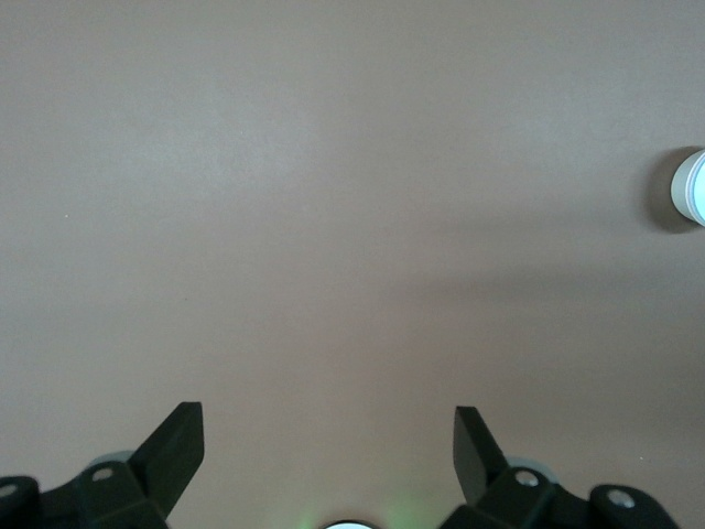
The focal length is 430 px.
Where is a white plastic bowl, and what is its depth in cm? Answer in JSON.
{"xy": [689, 181], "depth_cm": 54.4}
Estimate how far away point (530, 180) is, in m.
0.593
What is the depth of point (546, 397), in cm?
65.3
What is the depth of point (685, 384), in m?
0.646
